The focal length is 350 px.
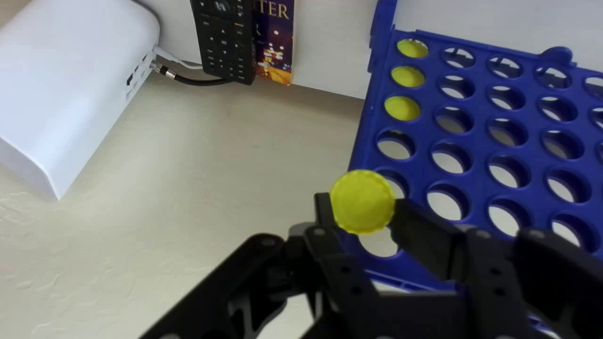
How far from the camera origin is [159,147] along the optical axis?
1.387 feet

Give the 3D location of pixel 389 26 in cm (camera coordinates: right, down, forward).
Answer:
(6.9, -11.6, 27.6)

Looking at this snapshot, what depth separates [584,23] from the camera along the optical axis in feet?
0.92

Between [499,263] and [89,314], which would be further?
[89,314]

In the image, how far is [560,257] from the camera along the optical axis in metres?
0.11

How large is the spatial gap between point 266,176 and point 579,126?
0.29 metres

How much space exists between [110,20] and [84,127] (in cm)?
11.7

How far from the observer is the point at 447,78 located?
0.848 ft

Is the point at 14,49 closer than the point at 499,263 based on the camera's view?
No

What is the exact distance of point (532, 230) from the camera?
0.12m

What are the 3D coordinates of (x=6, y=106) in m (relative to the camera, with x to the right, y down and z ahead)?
(-0.240, -0.053, 0.280)

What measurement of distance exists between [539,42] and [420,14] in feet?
0.35

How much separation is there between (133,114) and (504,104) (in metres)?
0.41

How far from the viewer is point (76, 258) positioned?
1.143 feet

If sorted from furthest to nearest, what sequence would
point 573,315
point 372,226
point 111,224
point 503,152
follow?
point 111,224 > point 503,152 > point 372,226 > point 573,315

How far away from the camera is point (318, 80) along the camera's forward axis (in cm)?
41.0

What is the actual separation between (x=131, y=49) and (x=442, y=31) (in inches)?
12.28

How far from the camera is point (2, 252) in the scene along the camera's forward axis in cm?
34.7

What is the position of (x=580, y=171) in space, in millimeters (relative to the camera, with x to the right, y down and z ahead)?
(172, 0, 215)

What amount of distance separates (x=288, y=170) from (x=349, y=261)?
32.5 cm

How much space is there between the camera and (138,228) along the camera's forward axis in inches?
14.54

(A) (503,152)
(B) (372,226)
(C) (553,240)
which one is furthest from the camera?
(A) (503,152)

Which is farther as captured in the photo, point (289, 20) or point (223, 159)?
point (223, 159)
